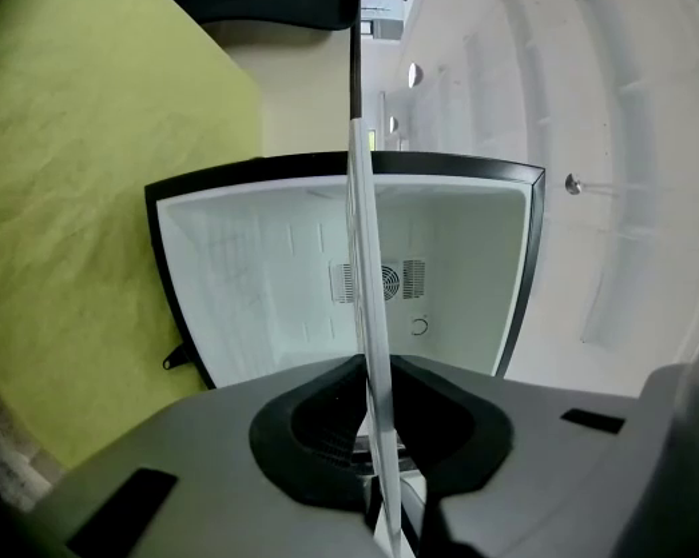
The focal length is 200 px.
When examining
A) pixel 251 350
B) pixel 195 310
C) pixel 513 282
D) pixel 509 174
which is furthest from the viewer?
pixel 251 350

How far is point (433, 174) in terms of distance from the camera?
15.9 centimetres

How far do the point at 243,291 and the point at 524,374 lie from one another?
2.19 m

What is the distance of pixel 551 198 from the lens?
1.63 metres

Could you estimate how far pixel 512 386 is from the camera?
2.36 inches

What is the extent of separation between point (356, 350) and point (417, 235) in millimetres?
305

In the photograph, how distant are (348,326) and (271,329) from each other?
173 mm

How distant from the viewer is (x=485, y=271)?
249 millimetres

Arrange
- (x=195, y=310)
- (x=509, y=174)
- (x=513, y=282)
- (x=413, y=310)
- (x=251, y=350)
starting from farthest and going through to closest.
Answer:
(x=413, y=310)
(x=251, y=350)
(x=195, y=310)
(x=513, y=282)
(x=509, y=174)

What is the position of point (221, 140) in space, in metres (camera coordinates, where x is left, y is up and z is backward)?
(0.260, 0.258, -0.314)

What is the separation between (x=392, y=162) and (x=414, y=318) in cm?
37.1

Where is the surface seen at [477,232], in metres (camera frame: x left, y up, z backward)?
(-0.190, 0.066, -0.257)

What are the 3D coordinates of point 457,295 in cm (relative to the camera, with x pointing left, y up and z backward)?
(-19.6, -3.4, -33.7)

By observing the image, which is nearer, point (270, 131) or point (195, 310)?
point (195, 310)

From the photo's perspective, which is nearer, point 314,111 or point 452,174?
point 452,174

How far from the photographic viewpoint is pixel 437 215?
368mm

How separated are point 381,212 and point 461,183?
0.22 metres

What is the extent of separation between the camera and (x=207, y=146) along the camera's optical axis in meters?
0.28

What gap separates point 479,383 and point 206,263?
323 millimetres

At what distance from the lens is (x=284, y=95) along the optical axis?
42.7 centimetres

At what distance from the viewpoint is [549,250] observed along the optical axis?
1.79 metres

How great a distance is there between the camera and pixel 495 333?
0.24m
